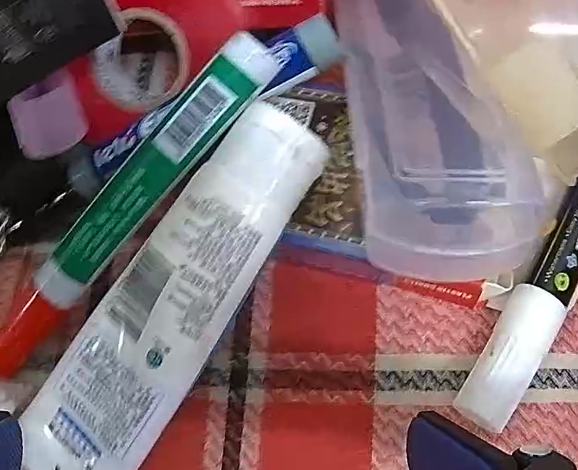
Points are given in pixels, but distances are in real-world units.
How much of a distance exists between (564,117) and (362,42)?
72 millimetres

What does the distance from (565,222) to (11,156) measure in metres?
0.179

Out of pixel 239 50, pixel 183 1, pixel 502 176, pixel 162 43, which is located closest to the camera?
pixel 502 176

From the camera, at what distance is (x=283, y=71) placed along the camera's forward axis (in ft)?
0.570

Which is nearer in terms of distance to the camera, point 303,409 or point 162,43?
point 303,409

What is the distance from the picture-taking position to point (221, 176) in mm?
160

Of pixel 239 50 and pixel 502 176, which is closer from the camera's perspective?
pixel 502 176

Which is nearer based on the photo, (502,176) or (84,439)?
(502,176)

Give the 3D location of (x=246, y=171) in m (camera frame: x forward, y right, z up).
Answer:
(0.159, -0.011, 0.017)

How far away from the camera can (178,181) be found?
6.61 inches

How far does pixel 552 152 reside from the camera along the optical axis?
0.129m

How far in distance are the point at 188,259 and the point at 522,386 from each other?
0.102 metres

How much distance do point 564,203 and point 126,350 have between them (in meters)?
0.141

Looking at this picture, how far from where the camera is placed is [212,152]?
0.166m

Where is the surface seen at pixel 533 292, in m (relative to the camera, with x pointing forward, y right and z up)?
(0.164, 0.072, -0.016)

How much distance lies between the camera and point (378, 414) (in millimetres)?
172

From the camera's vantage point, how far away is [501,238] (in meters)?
0.132

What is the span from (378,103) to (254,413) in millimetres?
98

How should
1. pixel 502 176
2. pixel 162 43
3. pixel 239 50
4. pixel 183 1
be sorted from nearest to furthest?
pixel 502 176, pixel 239 50, pixel 183 1, pixel 162 43

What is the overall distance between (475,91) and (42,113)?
0.119 m

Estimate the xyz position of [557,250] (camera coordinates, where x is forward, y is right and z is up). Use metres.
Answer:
(0.168, 0.082, -0.004)

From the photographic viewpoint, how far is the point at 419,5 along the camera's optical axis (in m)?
0.171

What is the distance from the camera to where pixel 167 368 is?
0.157 meters
